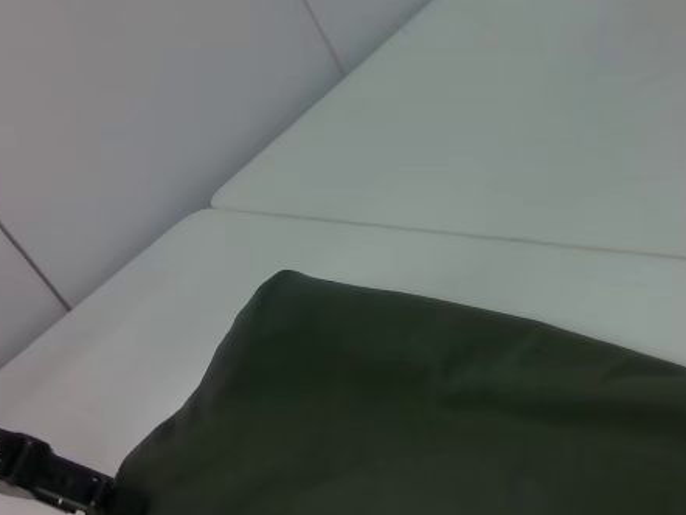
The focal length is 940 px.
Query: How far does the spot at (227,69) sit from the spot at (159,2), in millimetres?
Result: Around 97 mm.
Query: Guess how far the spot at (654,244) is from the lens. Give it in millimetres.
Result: Around 528 mm.
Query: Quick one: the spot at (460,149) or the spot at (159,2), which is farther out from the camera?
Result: The spot at (159,2).
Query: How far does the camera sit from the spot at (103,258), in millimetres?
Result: Around 930 mm.
